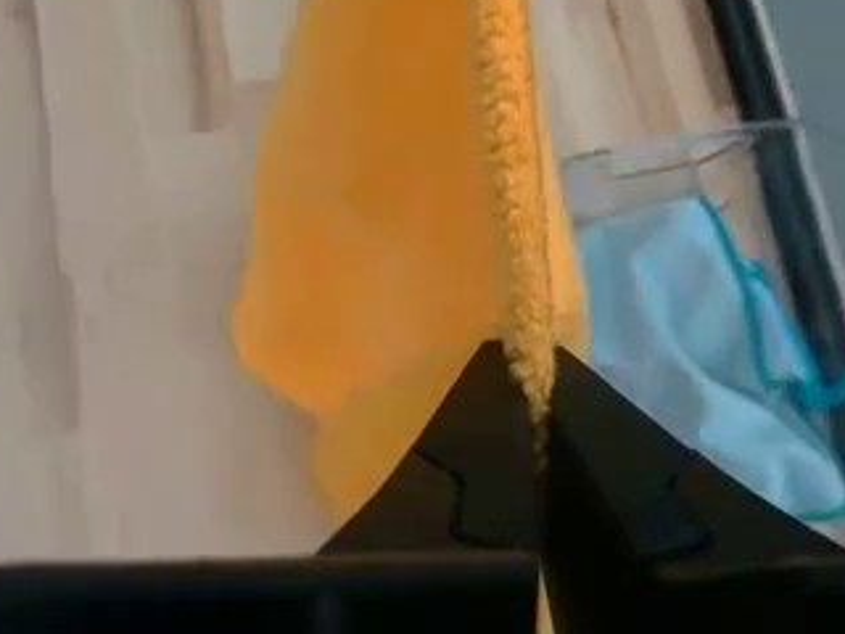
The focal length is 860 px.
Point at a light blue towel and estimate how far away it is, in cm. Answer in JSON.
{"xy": [698, 347], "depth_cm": 42.4}
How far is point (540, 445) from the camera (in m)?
0.083
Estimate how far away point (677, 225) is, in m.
0.442
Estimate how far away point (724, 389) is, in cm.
41.8
